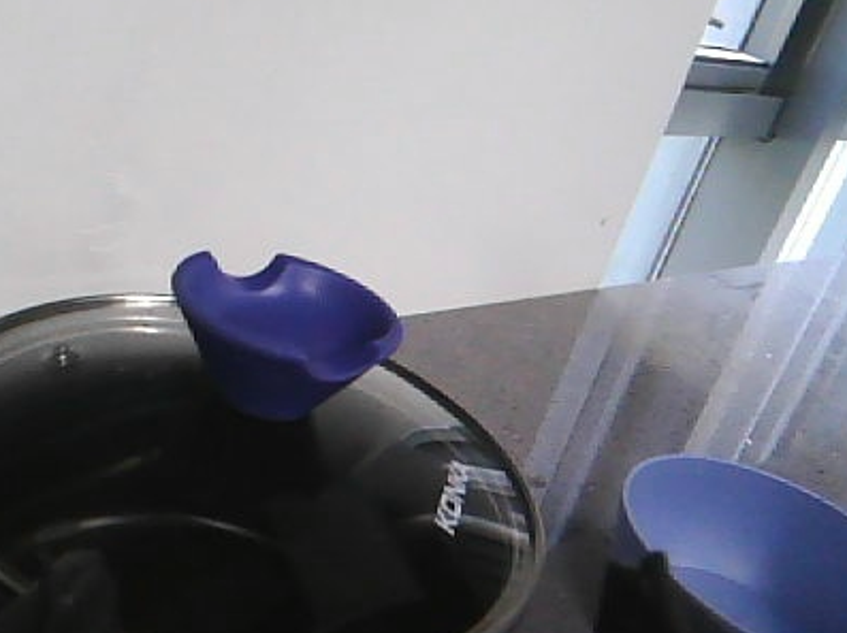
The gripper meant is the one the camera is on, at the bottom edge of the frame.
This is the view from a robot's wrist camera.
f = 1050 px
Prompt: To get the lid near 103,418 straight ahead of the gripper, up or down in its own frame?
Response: Move the gripper down.

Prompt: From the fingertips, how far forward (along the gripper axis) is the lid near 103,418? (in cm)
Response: I'd say 20 cm.

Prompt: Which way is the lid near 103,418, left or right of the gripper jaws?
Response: left

